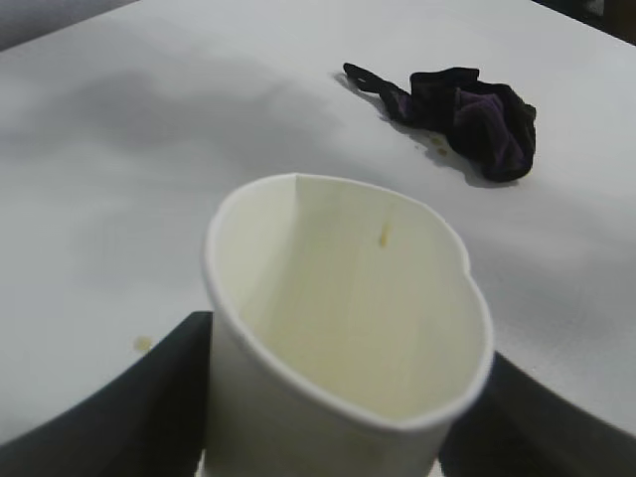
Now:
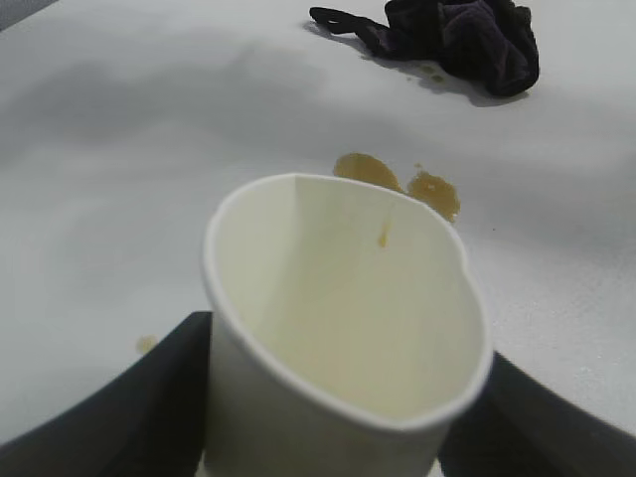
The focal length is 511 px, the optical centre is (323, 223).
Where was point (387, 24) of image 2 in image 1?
[409, 91]
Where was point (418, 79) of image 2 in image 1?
[425, 149]
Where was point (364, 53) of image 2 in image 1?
[382, 114]
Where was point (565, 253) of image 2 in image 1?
[517, 338]
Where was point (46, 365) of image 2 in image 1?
[56, 350]
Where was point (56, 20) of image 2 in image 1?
[112, 25]
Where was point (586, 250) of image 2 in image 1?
[535, 339]
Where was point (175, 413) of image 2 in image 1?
on the gripper
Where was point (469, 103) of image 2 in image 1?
[464, 181]
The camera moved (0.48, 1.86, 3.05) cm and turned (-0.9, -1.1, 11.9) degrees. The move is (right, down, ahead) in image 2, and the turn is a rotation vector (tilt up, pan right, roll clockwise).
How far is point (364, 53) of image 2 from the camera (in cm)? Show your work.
In image 1: (382, 114)
Lens distortion: small
Corrected for the turn = (382, 114) rotated by (0.9, 1.1, -11.9) degrees = (367, 94)
Shift in y = 94 - 53 = 41 px
Pixels from centre = 94 - 223 = -129 px
Depth = (focal length · move down - pixels from centre · move ahead) / shift = (511 · 1.86 - (-129) · 3.05) / 41 = (950.46 - (-393.45)) / 41 = 1343.91 / 41 = 32.8 cm
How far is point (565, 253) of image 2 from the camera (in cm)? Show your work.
In image 1: (517, 338)
Lens distortion: small
Corrected for the turn = (517, 338) rotated by (0.9, 1.1, -11.9) degrees = (547, 287)
Shift in y = 287 - 253 = 34 px
Pixels from centre = 287 - 223 = 64 px
Depth = (focal length · move down - pixels from centre · move ahead) / shift = (511 · 1.86 - 64 · 3.05) / 34 = (950.46 - 195.2) / 34 = 755.26 / 34 = 22.2 cm
